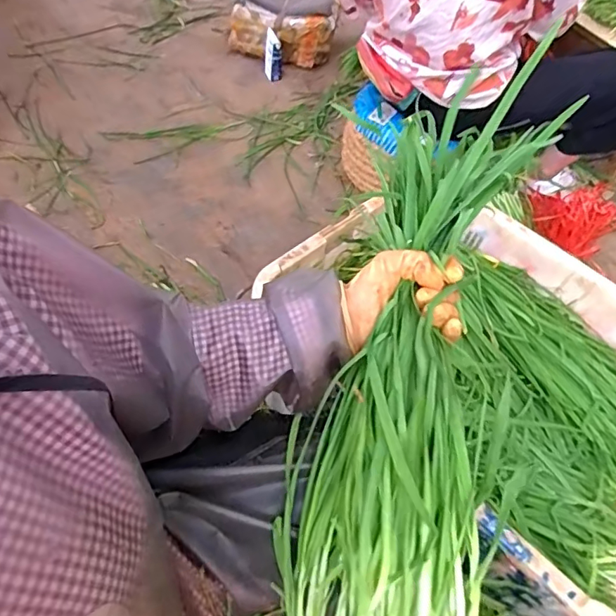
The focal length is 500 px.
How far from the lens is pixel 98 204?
1.314 meters

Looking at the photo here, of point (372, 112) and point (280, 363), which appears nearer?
point (280, 363)

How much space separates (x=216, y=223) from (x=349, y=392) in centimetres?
95.7

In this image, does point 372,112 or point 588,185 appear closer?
point 372,112

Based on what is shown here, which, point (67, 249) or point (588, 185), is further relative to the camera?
point (588, 185)

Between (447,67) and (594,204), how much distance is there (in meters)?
0.638

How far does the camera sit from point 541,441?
0.702 m

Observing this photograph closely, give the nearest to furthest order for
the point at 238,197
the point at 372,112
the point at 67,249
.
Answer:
the point at 67,249 → the point at 372,112 → the point at 238,197

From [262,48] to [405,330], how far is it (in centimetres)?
151.0

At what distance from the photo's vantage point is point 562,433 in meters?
0.724

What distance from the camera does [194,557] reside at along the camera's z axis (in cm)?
44.8

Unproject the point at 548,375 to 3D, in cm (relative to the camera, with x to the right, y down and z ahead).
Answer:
(34.6, 9.7, 75.3)

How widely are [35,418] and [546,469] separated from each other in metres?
0.633

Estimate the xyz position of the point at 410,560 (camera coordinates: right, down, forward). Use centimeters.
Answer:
(7.0, 17.6, 36.1)

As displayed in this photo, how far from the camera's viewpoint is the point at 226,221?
1300 mm

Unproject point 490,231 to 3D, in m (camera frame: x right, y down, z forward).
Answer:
(0.322, -0.138, 0.911)

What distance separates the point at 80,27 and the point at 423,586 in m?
1.995

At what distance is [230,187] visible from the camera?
1373 millimetres

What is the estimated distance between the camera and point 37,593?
225 mm

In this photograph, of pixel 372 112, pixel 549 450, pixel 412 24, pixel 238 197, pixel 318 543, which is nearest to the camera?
pixel 318 543

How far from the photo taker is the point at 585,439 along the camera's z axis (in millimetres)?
725

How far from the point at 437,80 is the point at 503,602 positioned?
0.929 meters

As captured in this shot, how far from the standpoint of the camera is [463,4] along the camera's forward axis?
2.977 feet
